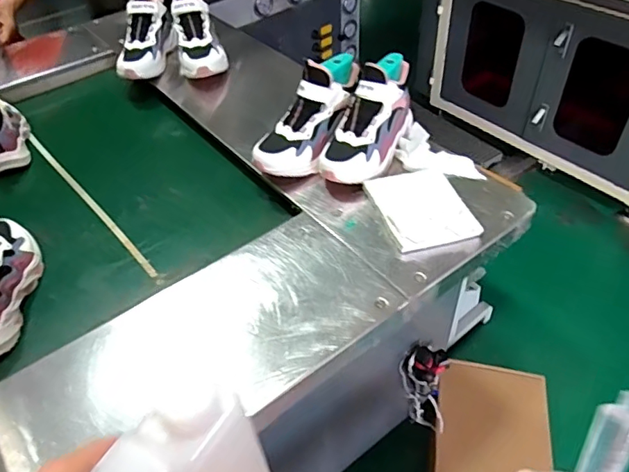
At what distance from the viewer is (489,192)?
83.3 cm

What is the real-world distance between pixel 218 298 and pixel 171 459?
14.20 inches

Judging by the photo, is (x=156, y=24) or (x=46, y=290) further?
(x=156, y=24)

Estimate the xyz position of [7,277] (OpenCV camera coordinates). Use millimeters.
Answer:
(-426, 58, 717)

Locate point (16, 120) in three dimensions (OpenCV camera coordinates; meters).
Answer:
(-0.594, -0.230, 1.030)

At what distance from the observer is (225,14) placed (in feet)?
5.444

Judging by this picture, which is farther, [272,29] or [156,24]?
[272,29]

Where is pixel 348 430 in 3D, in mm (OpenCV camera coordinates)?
(74, 425, 1132)

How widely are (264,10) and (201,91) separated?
29.01 inches

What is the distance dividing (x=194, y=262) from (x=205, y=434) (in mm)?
454

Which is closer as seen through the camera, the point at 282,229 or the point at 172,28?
the point at 282,229

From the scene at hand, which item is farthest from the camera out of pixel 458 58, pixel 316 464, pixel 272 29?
pixel 458 58

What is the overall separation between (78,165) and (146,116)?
0.633ft

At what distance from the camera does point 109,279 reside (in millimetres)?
789

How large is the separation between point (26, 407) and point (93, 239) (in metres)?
0.302

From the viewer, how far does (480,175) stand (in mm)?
863

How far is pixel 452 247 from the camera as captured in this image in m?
0.762

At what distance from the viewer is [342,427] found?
110.9cm

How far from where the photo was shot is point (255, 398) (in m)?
0.614

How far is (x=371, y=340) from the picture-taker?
0.685 m

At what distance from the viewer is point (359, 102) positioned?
0.848 metres

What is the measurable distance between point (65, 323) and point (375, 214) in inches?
19.15

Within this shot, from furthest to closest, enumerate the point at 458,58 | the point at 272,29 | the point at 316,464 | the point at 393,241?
the point at 458,58 > the point at 272,29 > the point at 316,464 > the point at 393,241
